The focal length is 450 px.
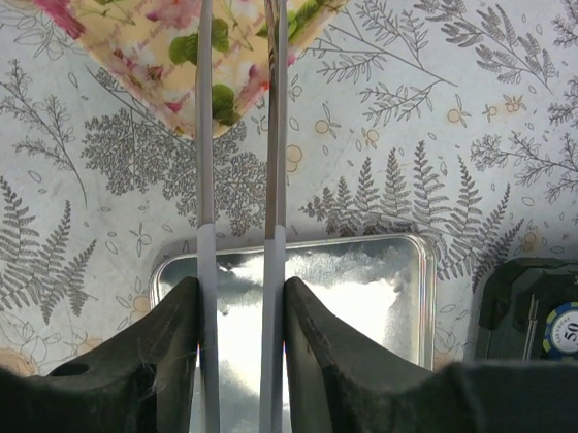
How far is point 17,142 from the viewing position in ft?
0.786

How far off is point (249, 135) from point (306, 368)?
19.2cm

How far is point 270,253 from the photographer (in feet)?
0.451

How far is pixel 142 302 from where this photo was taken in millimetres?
271

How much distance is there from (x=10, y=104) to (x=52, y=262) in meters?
0.093

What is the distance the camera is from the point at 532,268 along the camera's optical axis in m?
0.291

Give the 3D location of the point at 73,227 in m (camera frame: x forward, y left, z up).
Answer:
(0.254, 0.129, -0.006)

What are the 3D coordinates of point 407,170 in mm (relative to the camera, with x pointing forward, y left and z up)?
(300, -76, 29)

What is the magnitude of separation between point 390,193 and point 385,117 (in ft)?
0.160

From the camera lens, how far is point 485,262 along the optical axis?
0.325 metres

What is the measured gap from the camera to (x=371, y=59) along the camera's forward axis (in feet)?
0.926

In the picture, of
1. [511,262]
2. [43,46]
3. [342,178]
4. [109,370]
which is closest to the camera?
[109,370]

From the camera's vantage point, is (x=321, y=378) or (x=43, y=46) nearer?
(x=321, y=378)

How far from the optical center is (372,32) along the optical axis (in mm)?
280

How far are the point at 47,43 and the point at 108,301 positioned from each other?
0.153 m

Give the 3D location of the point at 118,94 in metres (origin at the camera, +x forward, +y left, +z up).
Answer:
(0.249, 0.098, 0.070)

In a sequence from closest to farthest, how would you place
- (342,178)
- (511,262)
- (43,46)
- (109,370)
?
1. (109,370)
2. (43,46)
3. (342,178)
4. (511,262)

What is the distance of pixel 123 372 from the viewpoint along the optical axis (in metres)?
0.069

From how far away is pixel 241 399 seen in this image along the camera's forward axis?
0.974ft

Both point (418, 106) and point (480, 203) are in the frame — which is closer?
point (418, 106)

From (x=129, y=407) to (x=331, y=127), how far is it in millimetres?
241

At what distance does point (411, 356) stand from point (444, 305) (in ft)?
0.140

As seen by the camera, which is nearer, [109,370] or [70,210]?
[109,370]
